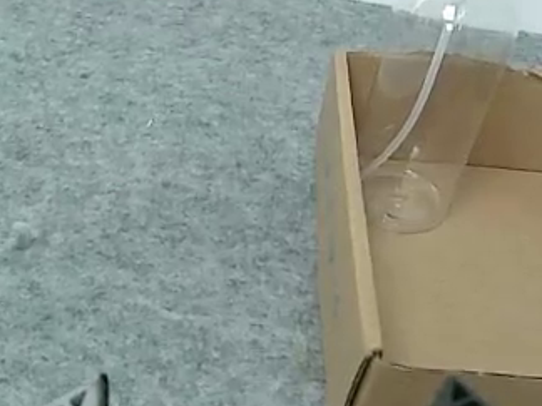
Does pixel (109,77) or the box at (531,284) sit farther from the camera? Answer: pixel (109,77)
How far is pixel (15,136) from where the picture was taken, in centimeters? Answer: 31.9
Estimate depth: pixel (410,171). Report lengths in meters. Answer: 0.296
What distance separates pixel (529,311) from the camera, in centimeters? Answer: 28.5
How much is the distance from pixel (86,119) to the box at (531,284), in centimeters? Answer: 19.7
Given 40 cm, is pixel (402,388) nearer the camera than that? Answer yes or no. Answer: Yes.
